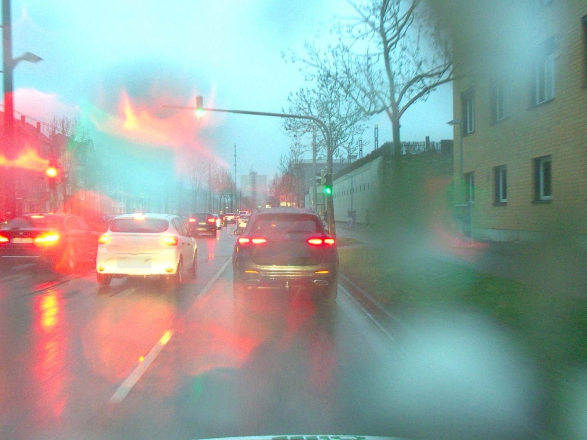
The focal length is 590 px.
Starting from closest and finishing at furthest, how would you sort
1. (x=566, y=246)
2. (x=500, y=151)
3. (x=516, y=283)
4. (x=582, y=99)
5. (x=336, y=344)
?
(x=336, y=344), (x=516, y=283), (x=582, y=99), (x=566, y=246), (x=500, y=151)

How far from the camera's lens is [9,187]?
157ft

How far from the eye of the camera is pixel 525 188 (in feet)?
73.3

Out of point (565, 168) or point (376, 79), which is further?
point (565, 168)

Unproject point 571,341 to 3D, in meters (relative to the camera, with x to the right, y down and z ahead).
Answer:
(2.79, 1.17, 5.99)

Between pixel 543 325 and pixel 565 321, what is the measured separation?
37 centimetres

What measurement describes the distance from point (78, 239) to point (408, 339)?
704cm

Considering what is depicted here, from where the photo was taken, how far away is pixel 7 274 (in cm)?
1427

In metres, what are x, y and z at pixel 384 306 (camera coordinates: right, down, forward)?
(1.48, 1.34, 9.68)

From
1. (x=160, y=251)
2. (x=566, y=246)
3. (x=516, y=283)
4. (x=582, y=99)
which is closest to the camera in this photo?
(x=516, y=283)

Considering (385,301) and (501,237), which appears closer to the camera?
(385,301)

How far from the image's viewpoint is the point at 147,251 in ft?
38.2

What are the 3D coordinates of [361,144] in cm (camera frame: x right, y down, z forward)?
(315, -332, 2738)

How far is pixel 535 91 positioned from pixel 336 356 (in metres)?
16.2

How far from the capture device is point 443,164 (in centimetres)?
4851

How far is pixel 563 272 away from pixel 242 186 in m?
7.40

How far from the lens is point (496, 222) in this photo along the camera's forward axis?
82.5 feet

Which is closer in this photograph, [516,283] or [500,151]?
[516,283]

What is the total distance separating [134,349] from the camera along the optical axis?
11.5 metres

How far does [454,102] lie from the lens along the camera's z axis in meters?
30.4

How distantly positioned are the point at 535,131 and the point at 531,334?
54.3 ft

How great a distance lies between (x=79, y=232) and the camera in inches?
451

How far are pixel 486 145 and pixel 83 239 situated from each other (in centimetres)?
1958
